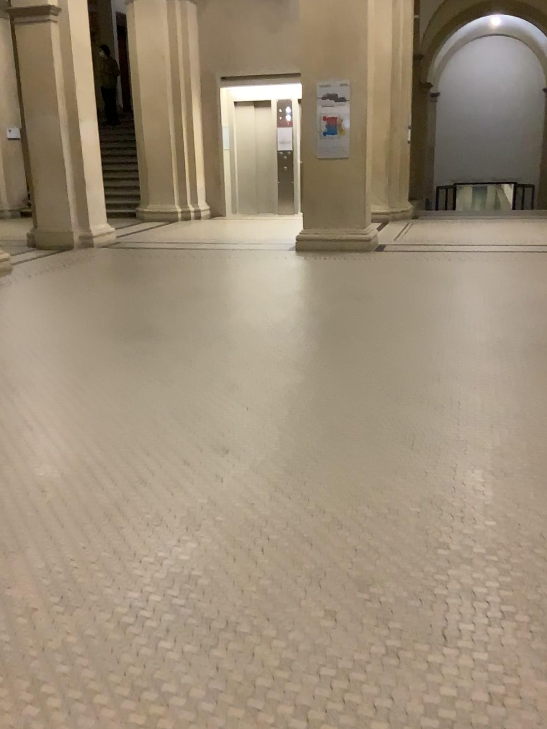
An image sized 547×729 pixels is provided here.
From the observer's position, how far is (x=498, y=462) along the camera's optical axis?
319 cm

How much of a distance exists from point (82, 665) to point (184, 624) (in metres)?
0.31

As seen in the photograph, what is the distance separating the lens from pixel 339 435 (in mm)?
3517

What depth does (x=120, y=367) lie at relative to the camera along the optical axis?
4.61 metres

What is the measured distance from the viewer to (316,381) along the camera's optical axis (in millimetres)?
4271

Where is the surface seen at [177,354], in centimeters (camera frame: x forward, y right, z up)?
(485, -65, 7)

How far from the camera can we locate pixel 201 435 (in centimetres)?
355

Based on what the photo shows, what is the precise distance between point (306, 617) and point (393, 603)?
28cm

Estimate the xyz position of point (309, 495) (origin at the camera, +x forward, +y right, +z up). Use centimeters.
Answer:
(293, 15, -53)

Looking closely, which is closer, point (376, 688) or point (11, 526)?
point (376, 688)

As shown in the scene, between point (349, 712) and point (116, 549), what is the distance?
1083 millimetres

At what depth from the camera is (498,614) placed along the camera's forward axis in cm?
219

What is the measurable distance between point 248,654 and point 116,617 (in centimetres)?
45

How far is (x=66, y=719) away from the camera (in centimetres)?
184

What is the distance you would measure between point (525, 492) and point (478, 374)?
4.81ft

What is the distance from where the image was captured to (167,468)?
321 cm

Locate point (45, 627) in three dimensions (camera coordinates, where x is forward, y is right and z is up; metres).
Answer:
(2.19, -0.68, -0.79)

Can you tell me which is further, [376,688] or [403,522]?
[403,522]

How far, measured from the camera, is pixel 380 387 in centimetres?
413

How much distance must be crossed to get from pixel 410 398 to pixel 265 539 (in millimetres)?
1618
